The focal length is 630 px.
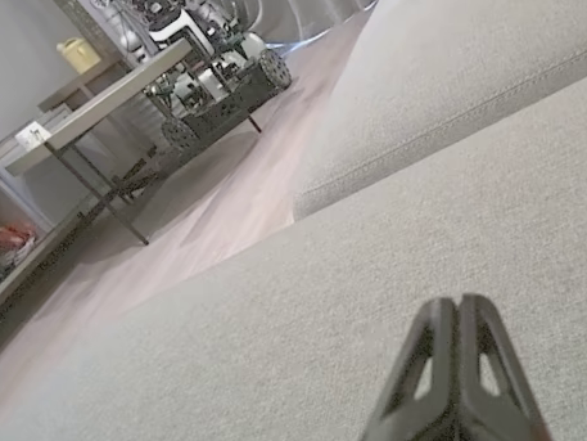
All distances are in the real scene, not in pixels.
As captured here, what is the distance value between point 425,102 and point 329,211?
0.749 feet

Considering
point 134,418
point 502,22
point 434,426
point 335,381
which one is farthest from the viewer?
point 502,22

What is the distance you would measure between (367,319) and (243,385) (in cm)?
8.2

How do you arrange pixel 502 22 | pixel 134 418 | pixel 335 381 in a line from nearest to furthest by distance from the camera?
pixel 335 381
pixel 134 418
pixel 502 22

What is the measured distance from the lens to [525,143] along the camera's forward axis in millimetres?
371

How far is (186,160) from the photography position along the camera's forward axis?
114.24 inches

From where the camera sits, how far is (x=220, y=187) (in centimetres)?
242.1

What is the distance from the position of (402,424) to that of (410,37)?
818mm

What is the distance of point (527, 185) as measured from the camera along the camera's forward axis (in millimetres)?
329

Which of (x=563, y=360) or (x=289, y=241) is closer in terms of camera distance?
(x=563, y=360)

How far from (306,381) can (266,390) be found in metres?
0.027

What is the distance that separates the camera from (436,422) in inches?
3.02

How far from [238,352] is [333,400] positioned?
0.113m

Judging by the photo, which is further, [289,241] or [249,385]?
[289,241]

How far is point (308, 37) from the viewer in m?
3.974

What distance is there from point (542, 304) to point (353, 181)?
1.475 ft

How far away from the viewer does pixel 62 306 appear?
2.481 meters

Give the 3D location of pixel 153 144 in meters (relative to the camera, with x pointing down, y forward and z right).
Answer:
(-0.420, 3.804, -0.747)

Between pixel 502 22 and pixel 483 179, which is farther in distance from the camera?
pixel 502 22

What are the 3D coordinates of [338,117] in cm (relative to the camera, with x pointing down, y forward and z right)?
(-12.6, 79.3, 5.6)

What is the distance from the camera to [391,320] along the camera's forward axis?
1.040 feet

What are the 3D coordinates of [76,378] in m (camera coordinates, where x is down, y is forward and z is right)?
(0.130, 0.582, -0.173)

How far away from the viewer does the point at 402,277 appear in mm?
340
